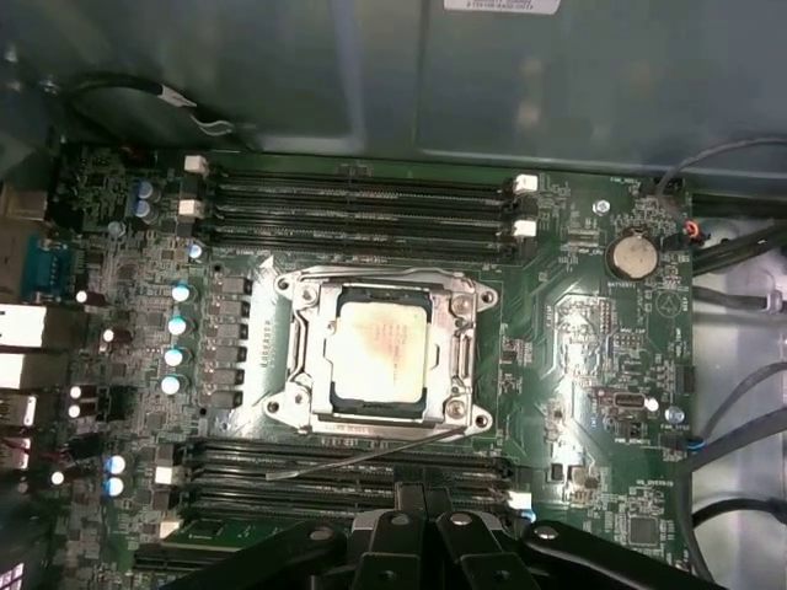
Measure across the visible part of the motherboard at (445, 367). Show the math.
True size ≈ 28.9 cm
Edges: (69, 367), (691, 367)
Apparent size = 691 − 69 = 622 px
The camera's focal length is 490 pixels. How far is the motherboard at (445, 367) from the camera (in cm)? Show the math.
Depth = focal length × true size / apparent size = 490 × 28.9 / 622 = 22.8 cm
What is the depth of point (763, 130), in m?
0.188
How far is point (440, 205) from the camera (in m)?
0.230
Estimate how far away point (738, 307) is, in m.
0.243
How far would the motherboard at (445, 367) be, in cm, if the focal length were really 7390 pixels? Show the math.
Depth = focal length × true size / apparent size = 7390 × 28.9 / 622 = 343.4 cm
